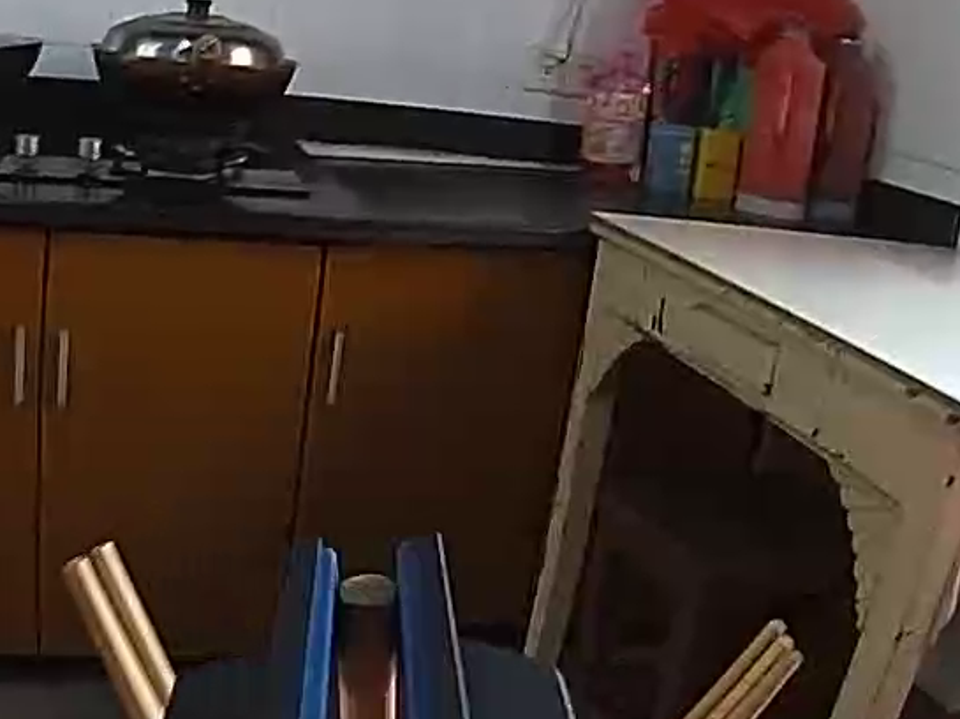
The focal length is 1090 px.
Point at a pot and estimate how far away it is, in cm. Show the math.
Pixel: (192, 55)
Endpoints: (102, 41), (289, 59)
Span in the image = sqrt((289 - 102)**2 + (59 - 41)**2) = 188 px
Real span ~ 29.2 cm
Distance from the camera = focal length * real span / span in the image = 1090 * 29.2 / 188 = 169.3 cm
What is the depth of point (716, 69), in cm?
208.1
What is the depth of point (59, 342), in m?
1.44
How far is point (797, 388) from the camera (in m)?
1.10
